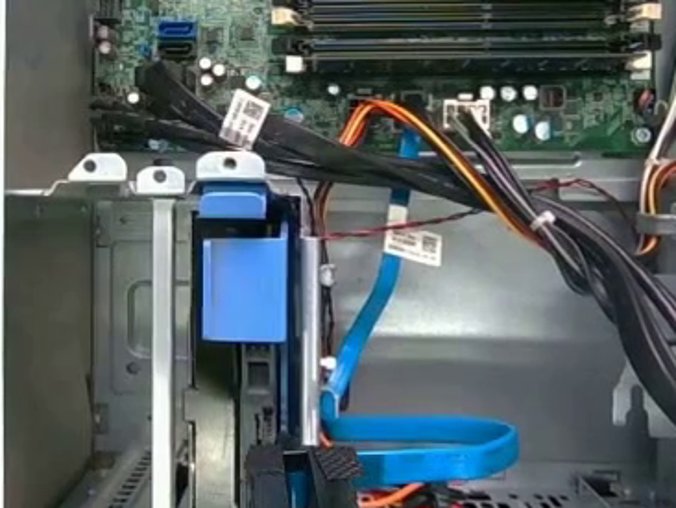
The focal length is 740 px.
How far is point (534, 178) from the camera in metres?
0.336

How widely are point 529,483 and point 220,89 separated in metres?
0.228

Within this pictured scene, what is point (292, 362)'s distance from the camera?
19.7 centimetres

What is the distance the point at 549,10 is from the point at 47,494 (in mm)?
281

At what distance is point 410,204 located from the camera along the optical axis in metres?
0.327

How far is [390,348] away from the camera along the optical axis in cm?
35.3

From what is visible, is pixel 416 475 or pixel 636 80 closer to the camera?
pixel 416 475

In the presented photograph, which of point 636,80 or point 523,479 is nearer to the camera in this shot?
point 636,80

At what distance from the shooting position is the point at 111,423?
0.342m

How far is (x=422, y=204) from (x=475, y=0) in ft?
0.299

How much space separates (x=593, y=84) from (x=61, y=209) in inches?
9.24

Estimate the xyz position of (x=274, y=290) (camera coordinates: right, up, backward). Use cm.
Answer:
(-1.7, -0.9, -18.8)

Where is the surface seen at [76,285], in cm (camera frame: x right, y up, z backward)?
(-11.4, -1.4, -31.1)

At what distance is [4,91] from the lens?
17.3 cm

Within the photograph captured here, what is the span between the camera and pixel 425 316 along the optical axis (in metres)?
0.352

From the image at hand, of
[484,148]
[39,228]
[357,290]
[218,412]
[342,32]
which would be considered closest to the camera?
[218,412]

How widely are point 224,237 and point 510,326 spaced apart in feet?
0.662

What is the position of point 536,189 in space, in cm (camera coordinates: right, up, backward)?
(8.1, 2.7, -31.3)

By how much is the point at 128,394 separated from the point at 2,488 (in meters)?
0.165

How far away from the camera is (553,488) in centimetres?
35.0

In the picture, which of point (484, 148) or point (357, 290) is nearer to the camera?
point (484, 148)

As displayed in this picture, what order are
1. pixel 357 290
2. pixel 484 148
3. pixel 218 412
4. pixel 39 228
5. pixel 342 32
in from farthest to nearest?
pixel 357 290 → pixel 342 32 → pixel 484 148 → pixel 39 228 → pixel 218 412

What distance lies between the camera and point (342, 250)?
13.65 inches
